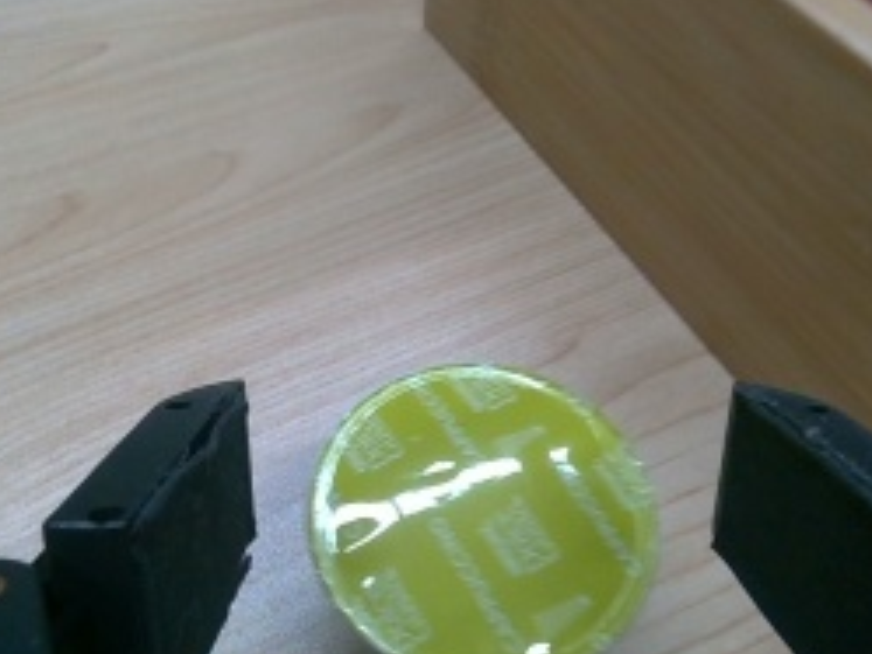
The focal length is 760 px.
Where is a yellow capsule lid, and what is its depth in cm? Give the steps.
Position in the image: (485, 519)
Edge pixels: (309, 526), (656, 526)
Size in the image = 656 - 309 = 347 px
Physical size: about 5.2 cm
Depth = focal length * physical size / size in the image = 760 * 5.2 / 347 = 11.4 cm
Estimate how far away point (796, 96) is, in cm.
13.3
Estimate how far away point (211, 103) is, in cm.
21.7
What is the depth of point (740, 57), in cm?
14.1
